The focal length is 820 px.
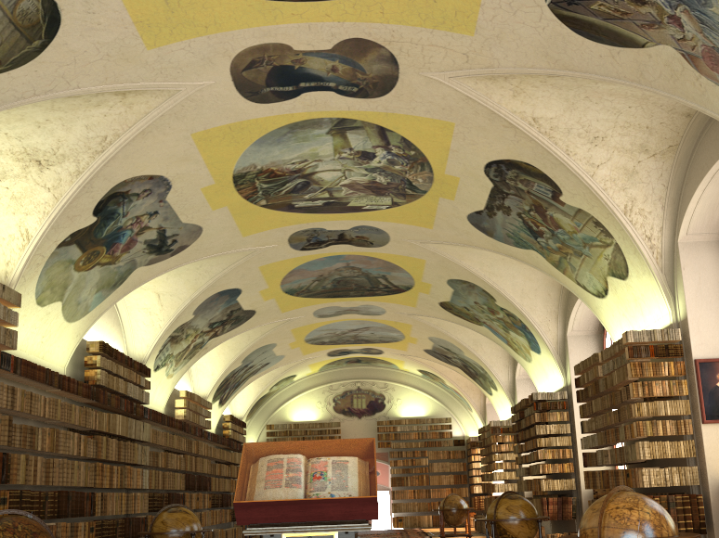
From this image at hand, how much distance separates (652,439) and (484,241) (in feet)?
18.5

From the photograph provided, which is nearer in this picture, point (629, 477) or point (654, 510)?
point (654, 510)

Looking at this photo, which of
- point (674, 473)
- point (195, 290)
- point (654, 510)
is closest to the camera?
point (654, 510)

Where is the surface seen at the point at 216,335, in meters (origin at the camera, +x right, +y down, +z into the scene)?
(-4.25, 1.99, 24.52)

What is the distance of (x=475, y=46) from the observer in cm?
1104

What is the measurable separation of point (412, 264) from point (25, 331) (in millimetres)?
10136

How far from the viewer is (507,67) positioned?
37.0ft

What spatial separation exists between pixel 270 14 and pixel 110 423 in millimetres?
10178

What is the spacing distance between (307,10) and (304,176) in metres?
5.49

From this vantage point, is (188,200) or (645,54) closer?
(645,54)

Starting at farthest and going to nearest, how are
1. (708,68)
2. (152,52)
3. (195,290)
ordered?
(195,290), (152,52), (708,68)

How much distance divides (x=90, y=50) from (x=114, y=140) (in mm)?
2362

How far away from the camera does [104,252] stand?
1541 cm

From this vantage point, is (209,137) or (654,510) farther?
(209,137)

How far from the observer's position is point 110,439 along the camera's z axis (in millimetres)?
17278

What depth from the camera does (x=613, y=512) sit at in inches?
289

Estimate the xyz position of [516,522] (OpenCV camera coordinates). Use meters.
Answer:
(2.62, 4.26, 13.59)

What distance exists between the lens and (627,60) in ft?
32.7

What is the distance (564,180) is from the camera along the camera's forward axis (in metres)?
13.5

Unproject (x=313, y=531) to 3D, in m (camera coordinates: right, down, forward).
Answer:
(-0.40, 2.28, 7.03)

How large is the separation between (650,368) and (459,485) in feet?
84.5

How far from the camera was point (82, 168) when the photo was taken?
12871 millimetres

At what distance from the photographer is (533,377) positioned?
78.5ft
